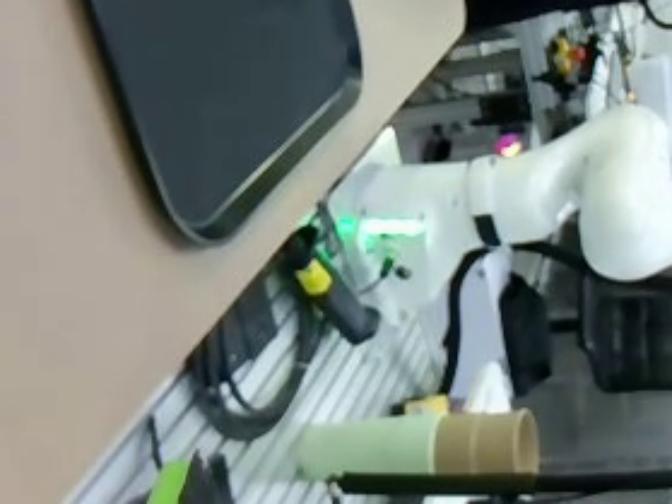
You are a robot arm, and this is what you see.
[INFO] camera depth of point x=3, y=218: 41.5 centimeters
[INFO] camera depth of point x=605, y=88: 255.6 centimeters
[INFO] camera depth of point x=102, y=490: 66.3 centimeters
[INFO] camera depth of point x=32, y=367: 42.7 centimeters
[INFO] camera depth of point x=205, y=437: 79.9 centimeters
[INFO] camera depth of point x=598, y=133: 97.0 centimeters
